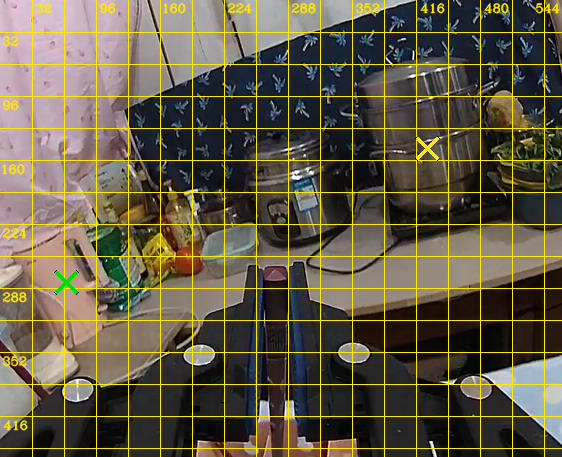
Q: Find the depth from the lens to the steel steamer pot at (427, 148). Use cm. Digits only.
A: 76.1
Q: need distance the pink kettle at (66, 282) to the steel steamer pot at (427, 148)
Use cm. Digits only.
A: 81.2
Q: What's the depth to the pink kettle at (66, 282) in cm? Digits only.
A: 74.9
